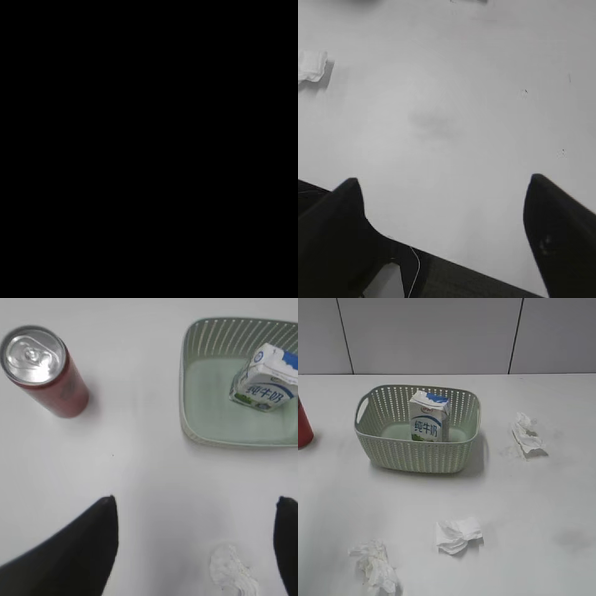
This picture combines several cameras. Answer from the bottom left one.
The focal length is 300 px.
Which way should the end effector shift to line up with the basket at <202, 366>, left or right? Tell me briefly. Easy: right.
From the jaws, how far left or right is the milk at <270, 379>? Use centimetres. Tell me briefly. Estimate: 9.1 cm right.
What depth does the camera see the basket at <202, 366> at? Use centimetres. Tell me briefly. The camera is 46.0 cm from the basket at <202, 366>.
